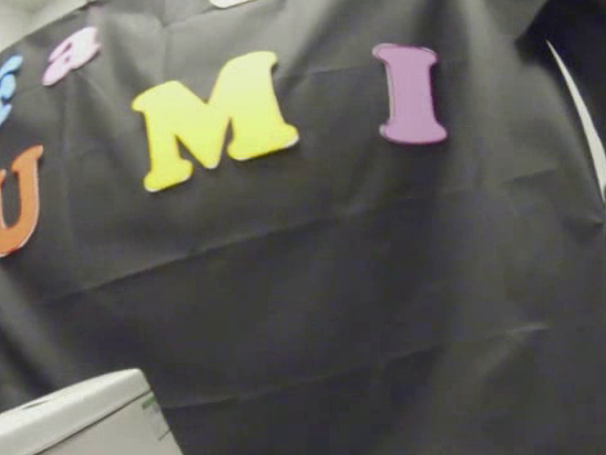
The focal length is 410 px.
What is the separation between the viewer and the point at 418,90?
0.978m

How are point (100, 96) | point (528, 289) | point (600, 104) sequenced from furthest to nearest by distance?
point (100, 96) > point (528, 289) > point (600, 104)

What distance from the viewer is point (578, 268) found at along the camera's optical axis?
80.8cm

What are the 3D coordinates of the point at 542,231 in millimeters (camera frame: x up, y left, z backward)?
(14, -560, -867)

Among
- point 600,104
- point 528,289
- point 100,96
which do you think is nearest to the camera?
point 600,104

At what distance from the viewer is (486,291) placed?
92.5 cm

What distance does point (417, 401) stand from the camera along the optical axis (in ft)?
3.051

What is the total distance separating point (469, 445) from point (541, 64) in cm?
115.9

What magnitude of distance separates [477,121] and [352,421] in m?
0.946

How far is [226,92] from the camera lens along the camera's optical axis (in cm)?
104.1

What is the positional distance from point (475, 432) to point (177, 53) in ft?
4.835

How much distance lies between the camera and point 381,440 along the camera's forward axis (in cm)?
93.3

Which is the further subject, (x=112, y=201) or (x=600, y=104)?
(x=112, y=201)

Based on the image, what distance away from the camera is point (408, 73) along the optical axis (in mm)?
985

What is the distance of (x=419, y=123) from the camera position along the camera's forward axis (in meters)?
0.973

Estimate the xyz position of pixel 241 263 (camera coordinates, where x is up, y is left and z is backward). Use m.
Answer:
(-0.097, 0.153, -1.018)

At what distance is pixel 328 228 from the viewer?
997mm

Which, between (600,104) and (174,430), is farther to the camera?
(174,430)

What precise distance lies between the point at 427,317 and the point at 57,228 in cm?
110.6

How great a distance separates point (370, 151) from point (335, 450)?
2.937 feet

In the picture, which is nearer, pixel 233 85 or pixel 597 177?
pixel 597 177

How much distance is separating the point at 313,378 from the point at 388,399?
0.670 ft

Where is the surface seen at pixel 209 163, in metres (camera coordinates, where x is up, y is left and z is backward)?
(0.196, 0.242, -1.035)
